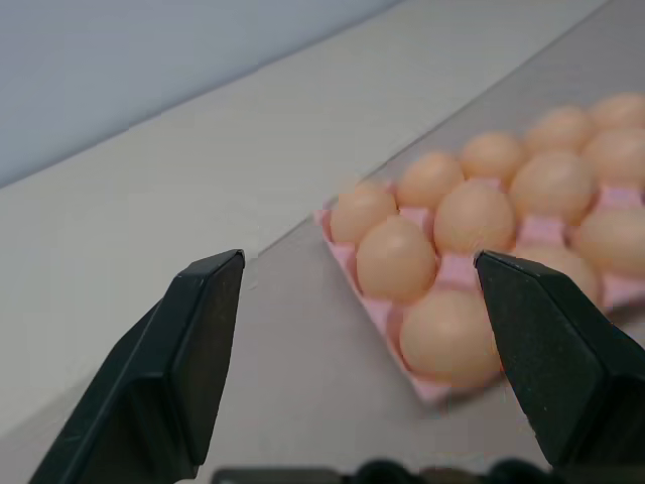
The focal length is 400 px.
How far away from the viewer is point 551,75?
0.400m

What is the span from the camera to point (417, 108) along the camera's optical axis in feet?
1.311

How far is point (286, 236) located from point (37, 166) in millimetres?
378

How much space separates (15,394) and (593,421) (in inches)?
10.55

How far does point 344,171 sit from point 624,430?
0.940ft

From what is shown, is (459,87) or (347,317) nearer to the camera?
(347,317)

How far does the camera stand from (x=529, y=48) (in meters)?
0.463

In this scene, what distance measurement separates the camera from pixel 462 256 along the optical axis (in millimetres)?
189

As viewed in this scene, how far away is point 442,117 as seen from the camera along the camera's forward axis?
0.374 m

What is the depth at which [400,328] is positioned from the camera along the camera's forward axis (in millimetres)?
176

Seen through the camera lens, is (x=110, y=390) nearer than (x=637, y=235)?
Yes

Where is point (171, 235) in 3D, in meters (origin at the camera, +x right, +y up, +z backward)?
(-0.118, 0.007, -0.310)

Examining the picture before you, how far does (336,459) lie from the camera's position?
0.160m

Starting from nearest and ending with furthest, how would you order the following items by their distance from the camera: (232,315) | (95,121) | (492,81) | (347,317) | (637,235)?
(232,315) → (637,235) → (347,317) → (492,81) → (95,121)

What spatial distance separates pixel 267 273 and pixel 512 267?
0.608 ft

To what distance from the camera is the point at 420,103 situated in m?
0.409

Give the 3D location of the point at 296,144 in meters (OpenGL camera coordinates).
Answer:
(-0.026, 0.098, -0.393)

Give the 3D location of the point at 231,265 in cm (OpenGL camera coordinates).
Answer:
(-2.1, -0.5, -9.0)

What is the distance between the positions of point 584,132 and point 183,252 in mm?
272

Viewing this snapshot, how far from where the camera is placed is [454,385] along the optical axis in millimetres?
153

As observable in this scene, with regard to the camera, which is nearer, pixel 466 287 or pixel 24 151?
pixel 466 287

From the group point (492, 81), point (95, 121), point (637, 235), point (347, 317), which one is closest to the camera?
point (637, 235)

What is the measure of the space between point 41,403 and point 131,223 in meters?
0.165
